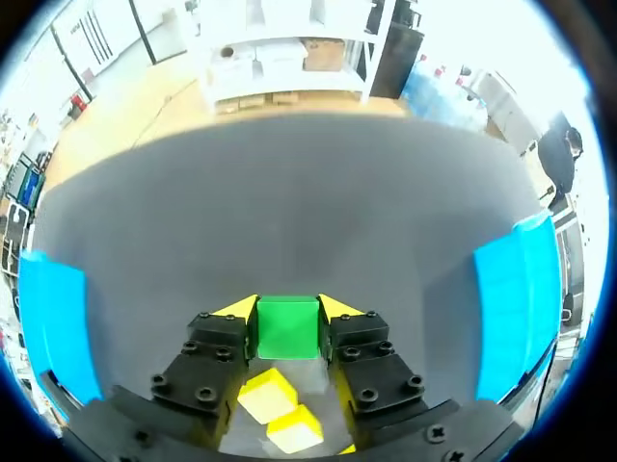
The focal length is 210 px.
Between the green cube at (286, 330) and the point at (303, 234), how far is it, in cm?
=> 8.0
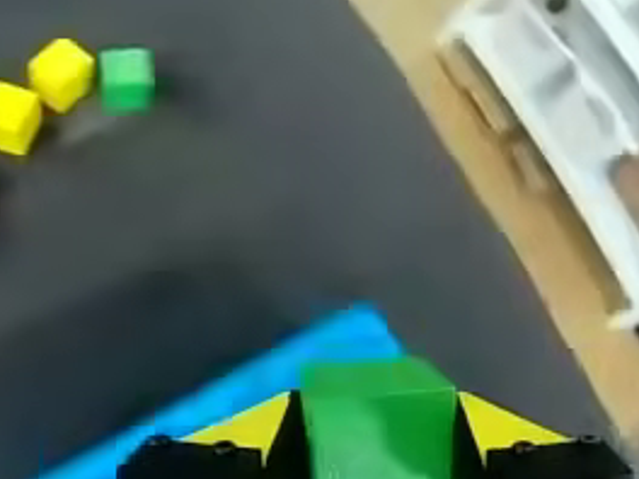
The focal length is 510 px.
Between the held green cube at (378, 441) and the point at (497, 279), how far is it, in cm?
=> 28.3
